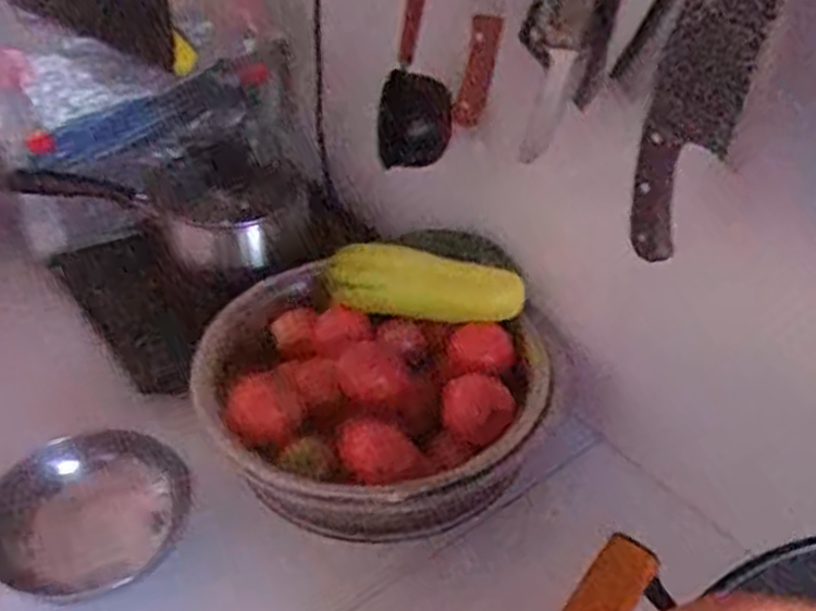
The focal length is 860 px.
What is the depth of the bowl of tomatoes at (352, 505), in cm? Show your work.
Edge pixels: (190, 395), (559, 398)
Actual span ≈ 36.0 cm
Span in pixels = √((559 - 190)² + (398 - 395)²) = 369 px
Distance = focal length · actual span / span in pixels = 860 · 36.0 / 369 = 83.9 cm
